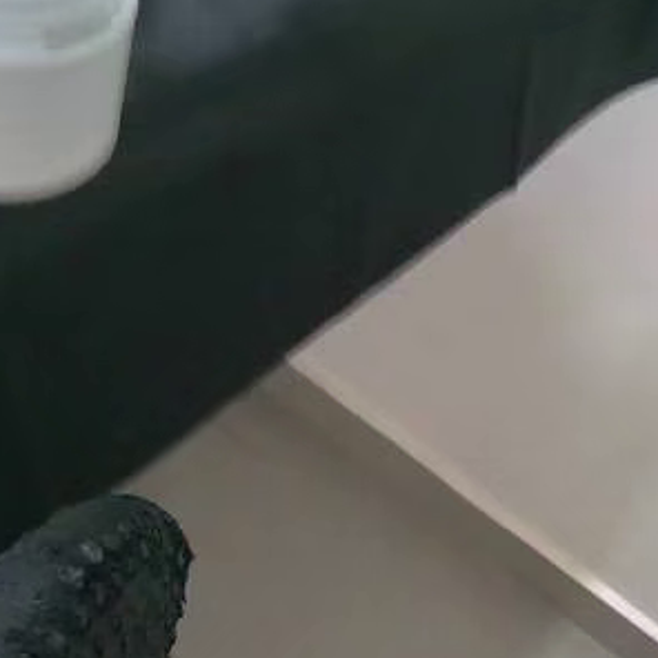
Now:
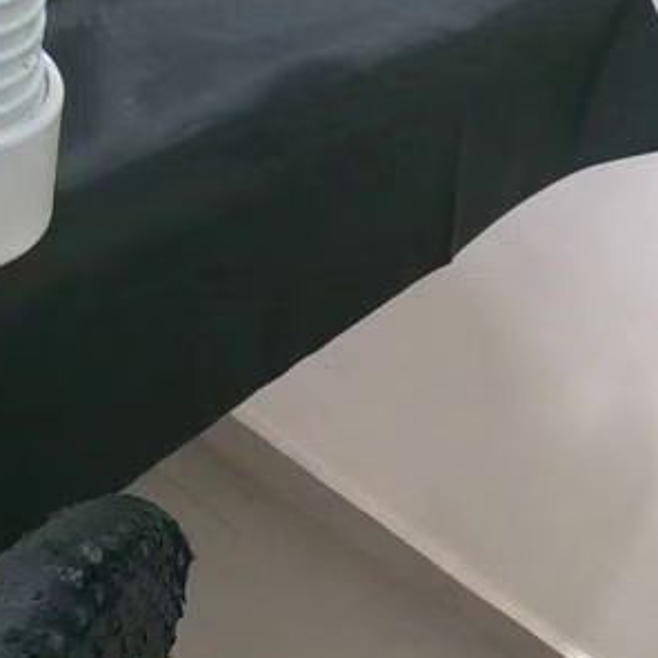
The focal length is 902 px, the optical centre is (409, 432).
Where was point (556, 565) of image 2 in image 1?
[577, 494]
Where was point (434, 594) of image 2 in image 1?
[452, 520]
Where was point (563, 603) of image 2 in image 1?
[582, 531]
